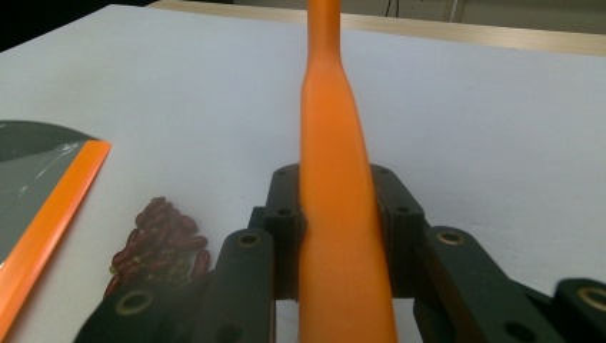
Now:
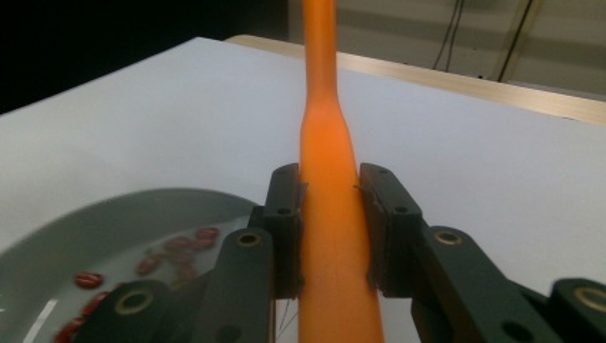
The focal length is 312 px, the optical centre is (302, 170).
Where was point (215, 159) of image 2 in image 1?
[110, 113]
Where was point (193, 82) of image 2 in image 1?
[102, 47]
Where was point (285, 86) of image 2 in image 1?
[192, 41]
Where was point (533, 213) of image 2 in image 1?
[398, 123]
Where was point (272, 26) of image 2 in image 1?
out of view
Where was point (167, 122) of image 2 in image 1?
[69, 86]
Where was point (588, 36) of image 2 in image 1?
out of view
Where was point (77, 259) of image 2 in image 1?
out of view
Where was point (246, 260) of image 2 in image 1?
on the gripper
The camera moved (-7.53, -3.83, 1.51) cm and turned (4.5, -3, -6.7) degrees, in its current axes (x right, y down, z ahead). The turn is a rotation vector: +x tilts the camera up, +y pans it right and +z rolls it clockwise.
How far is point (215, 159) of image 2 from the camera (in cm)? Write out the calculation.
In image 1: (110, 113)
Lens distortion: small
Corrected for the turn = (110, 113) rotated by (-4.5, 3, 6.7) degrees = (140, 119)
Shift in x = 140 − 215 = -75 px
Pixels from centre = 140 − 302 = -162 px
Depth = (focal length × move right − pixels from centre × move ahead) ÷ shift = (312 × (-7.53) − (-162) × 1.51) ÷ (-75) = (-2349.36 − (-244.62)) ÷ (-75) = -2104.74 ÷ (-75) = 28.1 cm
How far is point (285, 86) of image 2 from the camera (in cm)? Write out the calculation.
In image 1: (192, 41)
Lens distortion: small
Corrected for the turn = (192, 41) rotated by (-4.5, 3, 6.7) degrees = (227, 60)
Shift in x = 227 − 285 = -58 px
Pixels from centre = 227 − 302 = -75 px
Depth = (focal length × move right − pixels from centre × move ahead) ÷ shift = (312 × (-7.53) − (-75) × 1.51) ÷ (-58) = (-2349.36 − (-113.25)) ÷ (-58) = -2236.11 ÷ (-58) = 38.6 cm
